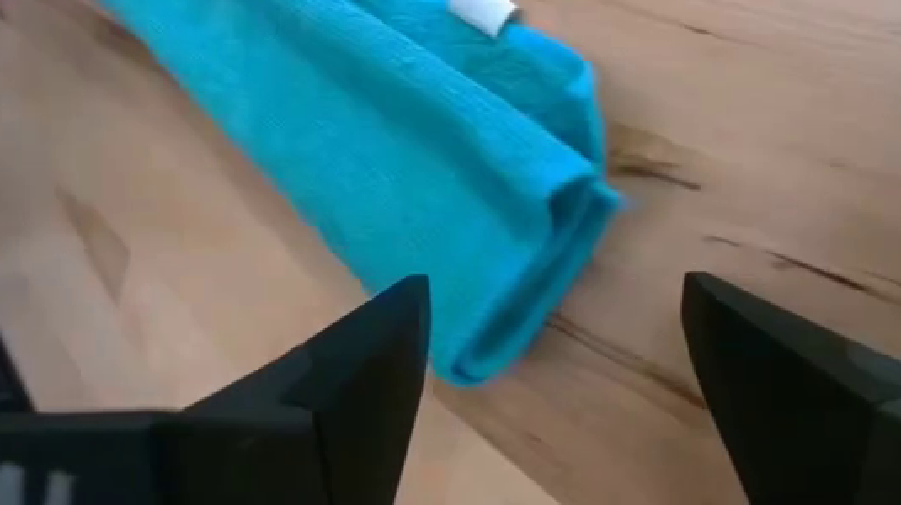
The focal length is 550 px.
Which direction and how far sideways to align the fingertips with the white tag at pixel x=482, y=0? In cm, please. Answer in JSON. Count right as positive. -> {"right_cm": -1.7}
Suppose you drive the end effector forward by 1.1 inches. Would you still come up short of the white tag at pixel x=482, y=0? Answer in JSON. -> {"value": true}
